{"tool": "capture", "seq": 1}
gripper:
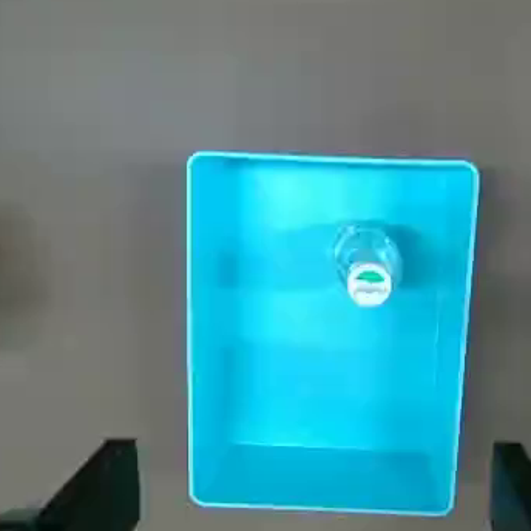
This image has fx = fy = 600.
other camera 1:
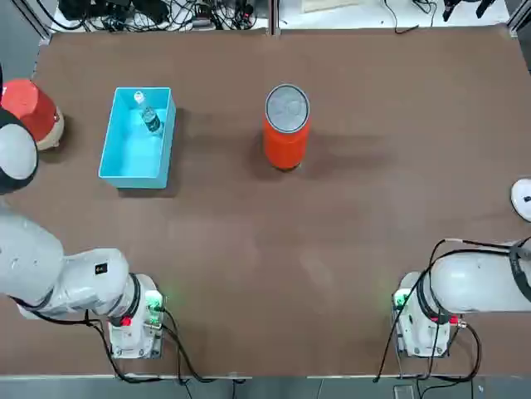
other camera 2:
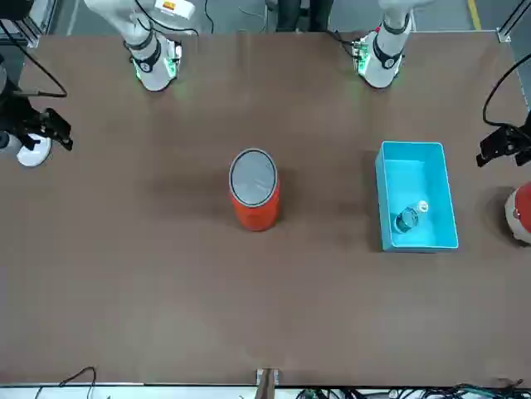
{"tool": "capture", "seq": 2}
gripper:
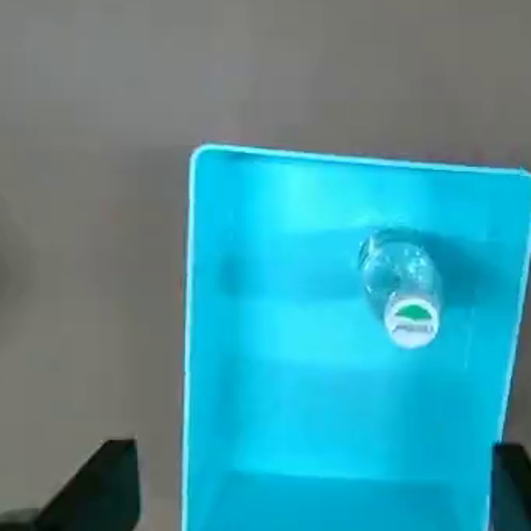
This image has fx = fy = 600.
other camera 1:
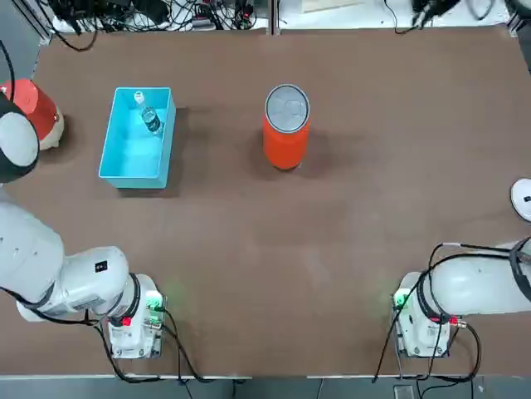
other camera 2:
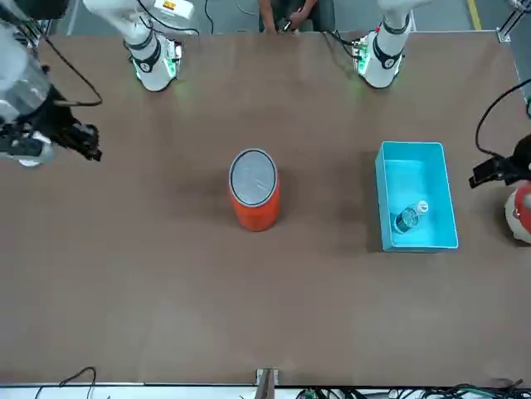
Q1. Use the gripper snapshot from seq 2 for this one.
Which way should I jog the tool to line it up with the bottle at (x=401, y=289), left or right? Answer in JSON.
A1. {"result": "right"}

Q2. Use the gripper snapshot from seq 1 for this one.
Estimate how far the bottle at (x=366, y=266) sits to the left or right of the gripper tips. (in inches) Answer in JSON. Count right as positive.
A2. {"right_in": 0.6}

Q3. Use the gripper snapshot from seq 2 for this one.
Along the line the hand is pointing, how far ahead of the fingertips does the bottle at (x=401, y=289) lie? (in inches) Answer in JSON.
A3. {"result_in": 8.3}

